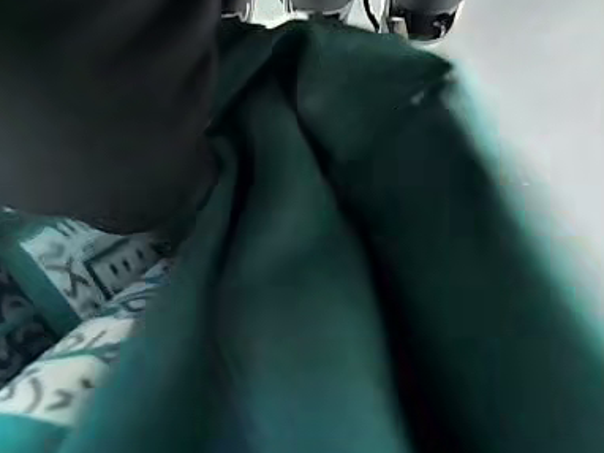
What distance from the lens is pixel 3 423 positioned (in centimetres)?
6.0

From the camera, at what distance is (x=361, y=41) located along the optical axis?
0.104 metres

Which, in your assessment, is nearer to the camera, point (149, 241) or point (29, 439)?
point (29, 439)

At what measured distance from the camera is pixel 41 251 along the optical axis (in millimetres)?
79

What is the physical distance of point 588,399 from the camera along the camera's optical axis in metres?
0.062

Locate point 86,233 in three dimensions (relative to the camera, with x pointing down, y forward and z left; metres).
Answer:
(0.001, 0.081, 0.036)

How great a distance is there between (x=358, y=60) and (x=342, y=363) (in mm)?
62

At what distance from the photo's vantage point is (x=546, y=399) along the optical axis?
65 millimetres

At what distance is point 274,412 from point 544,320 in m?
0.039

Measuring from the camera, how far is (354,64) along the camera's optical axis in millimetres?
102

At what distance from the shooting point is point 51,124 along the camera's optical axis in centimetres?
6.5

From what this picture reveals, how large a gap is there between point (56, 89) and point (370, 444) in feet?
0.194

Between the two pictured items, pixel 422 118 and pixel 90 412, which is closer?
pixel 90 412

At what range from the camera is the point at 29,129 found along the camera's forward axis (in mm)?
65

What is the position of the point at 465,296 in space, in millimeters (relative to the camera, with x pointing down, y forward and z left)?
(11, 77, -25)

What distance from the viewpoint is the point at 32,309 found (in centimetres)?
7.7

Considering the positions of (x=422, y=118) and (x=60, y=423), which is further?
(x=422, y=118)

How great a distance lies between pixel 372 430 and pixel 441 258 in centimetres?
3.0

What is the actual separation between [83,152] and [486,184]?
0.064m

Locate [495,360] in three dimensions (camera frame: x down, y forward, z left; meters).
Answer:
(0.018, 0.070, -0.027)

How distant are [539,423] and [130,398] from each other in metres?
0.052
